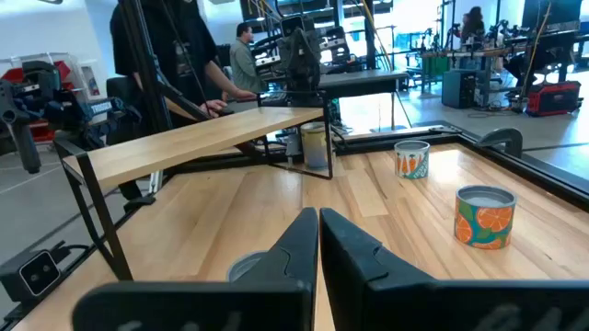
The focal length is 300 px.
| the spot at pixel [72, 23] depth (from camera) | 399.5 cm |
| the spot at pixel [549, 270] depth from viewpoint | 31.2 cm |
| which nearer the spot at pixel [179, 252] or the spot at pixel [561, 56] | the spot at pixel [179, 252] |
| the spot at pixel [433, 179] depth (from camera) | 55.1 cm |
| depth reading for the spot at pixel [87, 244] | 48.6 cm |
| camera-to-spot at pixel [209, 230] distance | 47.2 cm |
